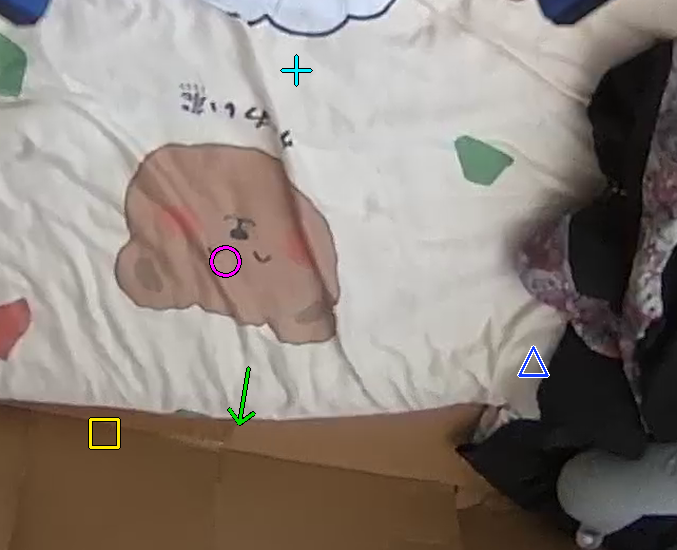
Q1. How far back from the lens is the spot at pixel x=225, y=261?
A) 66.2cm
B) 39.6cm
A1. A

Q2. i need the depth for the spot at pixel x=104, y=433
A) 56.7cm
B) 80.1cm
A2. B

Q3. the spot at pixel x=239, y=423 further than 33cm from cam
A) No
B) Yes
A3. B

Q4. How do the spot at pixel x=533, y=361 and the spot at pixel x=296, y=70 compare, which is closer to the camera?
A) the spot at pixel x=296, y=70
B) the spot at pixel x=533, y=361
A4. A

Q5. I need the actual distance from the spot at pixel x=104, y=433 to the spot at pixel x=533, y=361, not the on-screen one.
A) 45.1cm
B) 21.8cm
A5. A

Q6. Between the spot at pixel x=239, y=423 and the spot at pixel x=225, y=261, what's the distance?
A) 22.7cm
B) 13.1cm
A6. A

